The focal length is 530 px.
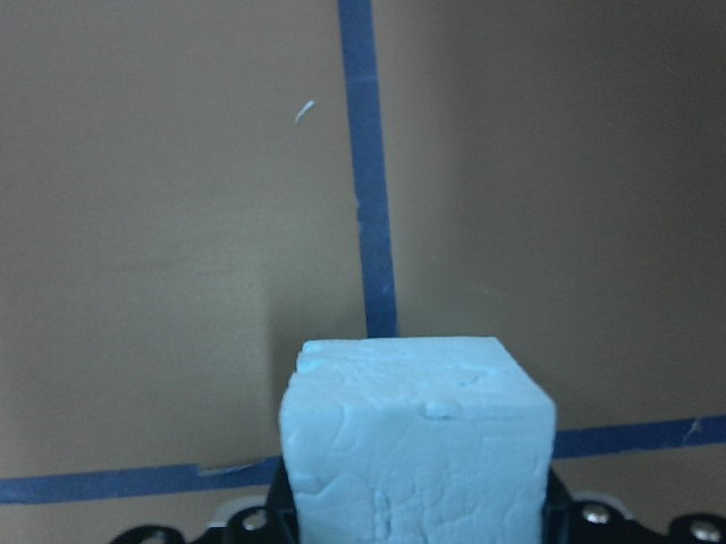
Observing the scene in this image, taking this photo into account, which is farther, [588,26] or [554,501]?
[588,26]

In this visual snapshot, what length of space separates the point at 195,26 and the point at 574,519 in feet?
0.532

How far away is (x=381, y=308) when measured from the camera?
0.168 m

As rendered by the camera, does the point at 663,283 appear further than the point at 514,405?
Yes

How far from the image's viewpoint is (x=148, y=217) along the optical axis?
163 millimetres

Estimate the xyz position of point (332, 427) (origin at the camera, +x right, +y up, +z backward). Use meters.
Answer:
(-0.007, -0.033, -0.114)

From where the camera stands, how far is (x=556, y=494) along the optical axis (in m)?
0.121

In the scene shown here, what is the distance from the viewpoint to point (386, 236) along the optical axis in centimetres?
16.5

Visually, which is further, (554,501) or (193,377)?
(193,377)

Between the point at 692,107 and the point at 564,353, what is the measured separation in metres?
0.085

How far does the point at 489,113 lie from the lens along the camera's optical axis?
160mm

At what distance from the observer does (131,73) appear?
6.16 inches

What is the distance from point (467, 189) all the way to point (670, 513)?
0.432 ft

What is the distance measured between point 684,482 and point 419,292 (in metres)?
0.112

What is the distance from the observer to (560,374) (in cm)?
17.2

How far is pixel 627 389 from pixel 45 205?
194 mm

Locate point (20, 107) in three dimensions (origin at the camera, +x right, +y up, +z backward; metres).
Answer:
(-0.104, 0.050, -0.157)

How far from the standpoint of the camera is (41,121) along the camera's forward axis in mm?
158

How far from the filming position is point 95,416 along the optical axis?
0.563 feet

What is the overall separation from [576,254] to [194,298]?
12.2 centimetres

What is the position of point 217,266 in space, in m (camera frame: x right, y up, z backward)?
(-0.047, 0.002, -0.165)
